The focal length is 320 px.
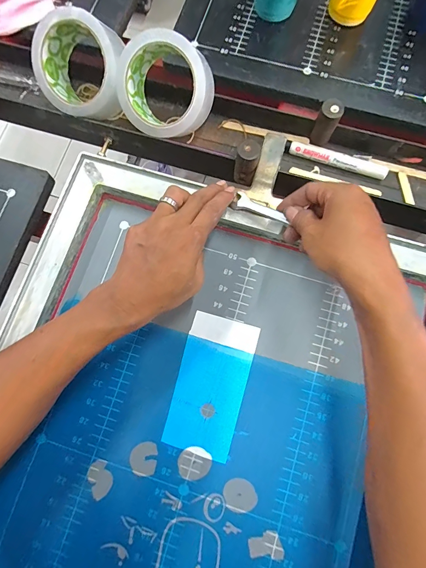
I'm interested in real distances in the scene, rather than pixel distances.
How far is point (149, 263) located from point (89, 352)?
0.094 meters

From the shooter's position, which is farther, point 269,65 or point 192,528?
point 269,65

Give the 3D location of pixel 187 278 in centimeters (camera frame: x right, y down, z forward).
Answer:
(-2.4, -0.5, 29.7)

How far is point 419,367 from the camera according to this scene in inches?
8.22

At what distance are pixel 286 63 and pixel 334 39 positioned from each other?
76 mm

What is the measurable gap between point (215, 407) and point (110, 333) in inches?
5.49

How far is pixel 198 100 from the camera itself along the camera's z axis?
0.340 metres

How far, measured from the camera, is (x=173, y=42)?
32.3 cm

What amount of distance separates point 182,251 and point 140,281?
4.6 cm

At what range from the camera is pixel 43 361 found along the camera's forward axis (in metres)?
0.266

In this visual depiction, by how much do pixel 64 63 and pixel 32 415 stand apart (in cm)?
40.1

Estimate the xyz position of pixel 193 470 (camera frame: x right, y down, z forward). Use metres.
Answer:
(-0.020, 0.190, 0.322)

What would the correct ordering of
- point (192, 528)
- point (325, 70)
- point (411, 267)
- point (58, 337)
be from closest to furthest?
point (58, 337), point (192, 528), point (411, 267), point (325, 70)

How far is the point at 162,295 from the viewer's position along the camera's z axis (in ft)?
0.959

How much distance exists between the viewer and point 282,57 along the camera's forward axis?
43.3 centimetres

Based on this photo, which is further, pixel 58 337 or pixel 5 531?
pixel 5 531

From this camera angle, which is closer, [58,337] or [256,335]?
[58,337]

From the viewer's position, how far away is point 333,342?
0.344 metres

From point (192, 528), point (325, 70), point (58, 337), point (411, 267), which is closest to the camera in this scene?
point (58, 337)

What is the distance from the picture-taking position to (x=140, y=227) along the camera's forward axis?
0.307 metres

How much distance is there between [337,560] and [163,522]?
0.170 metres

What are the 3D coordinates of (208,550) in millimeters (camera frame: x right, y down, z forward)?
(-4, 259, 307)

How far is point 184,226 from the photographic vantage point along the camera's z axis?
0.986 ft
